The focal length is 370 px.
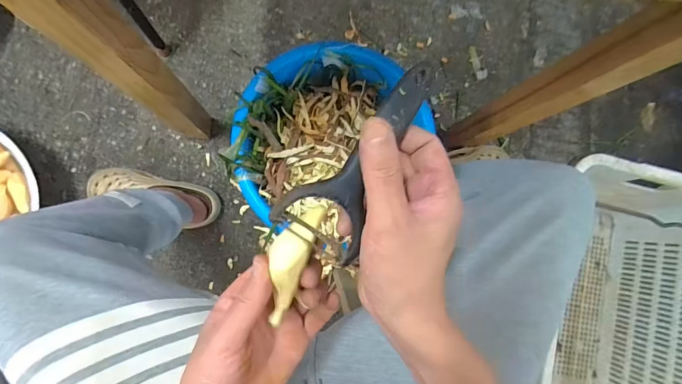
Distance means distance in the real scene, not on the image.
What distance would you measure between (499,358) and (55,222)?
52.8cm

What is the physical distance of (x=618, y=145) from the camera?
1.065 metres

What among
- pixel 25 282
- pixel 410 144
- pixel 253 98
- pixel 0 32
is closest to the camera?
pixel 410 144

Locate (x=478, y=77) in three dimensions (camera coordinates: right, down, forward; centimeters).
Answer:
(36.9, -30.7, 100.3)

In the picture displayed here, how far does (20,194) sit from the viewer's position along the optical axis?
2.554 ft

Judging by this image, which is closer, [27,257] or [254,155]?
[27,257]

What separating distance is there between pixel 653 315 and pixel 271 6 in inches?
47.42

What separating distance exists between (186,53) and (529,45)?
91.4 centimetres

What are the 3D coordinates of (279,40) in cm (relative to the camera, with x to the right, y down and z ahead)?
(-15.8, -38.9, 95.5)

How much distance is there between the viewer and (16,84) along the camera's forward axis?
877mm

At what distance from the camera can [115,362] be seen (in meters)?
0.364

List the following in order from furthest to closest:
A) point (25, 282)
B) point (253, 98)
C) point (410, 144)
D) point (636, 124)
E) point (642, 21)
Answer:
point (636, 124) > point (253, 98) > point (642, 21) > point (25, 282) > point (410, 144)

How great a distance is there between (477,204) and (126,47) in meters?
0.501

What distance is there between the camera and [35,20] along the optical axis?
381 millimetres

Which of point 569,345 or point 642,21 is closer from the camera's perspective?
point 642,21

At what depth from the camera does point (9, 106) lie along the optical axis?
868 mm

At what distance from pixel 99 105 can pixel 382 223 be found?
3.064ft

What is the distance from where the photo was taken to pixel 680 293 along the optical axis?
850 millimetres

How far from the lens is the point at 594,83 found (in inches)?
21.07

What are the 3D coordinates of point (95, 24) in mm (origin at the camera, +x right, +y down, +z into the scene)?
(-269, -184, 408)

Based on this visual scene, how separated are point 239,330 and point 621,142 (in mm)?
1217

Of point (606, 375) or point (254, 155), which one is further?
point (606, 375)

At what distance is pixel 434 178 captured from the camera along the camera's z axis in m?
0.241
